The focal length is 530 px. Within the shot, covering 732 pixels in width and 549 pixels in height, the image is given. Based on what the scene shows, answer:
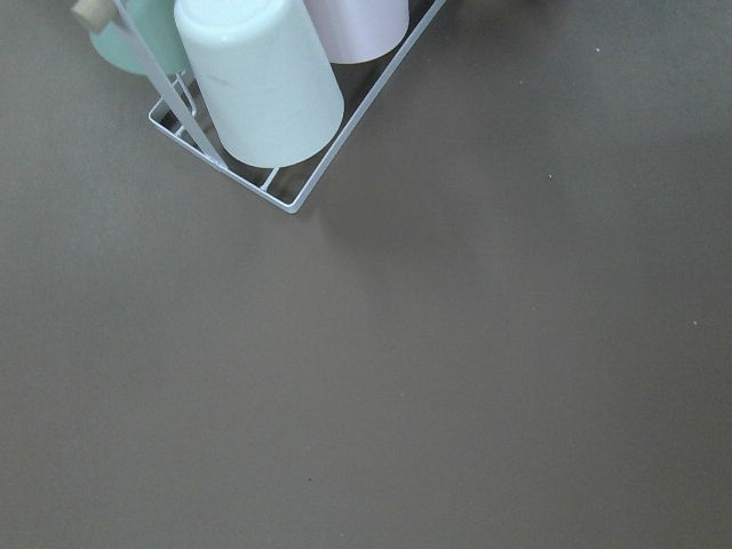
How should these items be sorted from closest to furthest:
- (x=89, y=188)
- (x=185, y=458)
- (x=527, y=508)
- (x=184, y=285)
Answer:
1. (x=527, y=508)
2. (x=185, y=458)
3. (x=184, y=285)
4. (x=89, y=188)

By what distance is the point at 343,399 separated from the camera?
0.372 meters

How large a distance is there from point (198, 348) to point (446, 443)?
190 millimetres

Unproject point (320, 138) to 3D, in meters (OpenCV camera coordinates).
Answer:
(-0.027, -0.081, 0.312)

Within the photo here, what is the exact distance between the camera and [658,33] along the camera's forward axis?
1.384 ft

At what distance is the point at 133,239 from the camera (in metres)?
0.421

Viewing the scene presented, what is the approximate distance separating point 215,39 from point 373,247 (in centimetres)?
19.1

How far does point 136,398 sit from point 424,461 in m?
0.211

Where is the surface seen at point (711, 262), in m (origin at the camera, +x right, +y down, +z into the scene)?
(0.242, -0.011, 0.372)

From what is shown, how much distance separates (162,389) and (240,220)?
139 mm

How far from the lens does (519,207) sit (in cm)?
39.6

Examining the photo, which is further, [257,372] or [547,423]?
[257,372]

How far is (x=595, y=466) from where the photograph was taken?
345mm

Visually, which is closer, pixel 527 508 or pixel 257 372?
pixel 527 508

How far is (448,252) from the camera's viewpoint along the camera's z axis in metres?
0.392

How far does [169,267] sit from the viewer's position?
0.411 m

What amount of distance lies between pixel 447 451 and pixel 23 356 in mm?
324

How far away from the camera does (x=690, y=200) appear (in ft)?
1.262

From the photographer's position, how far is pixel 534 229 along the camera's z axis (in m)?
0.391

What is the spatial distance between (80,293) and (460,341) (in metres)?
0.293

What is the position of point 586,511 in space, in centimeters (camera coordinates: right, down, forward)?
(14.0, 15.0, 33.9)

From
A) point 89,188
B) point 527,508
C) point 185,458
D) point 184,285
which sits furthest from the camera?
point 89,188
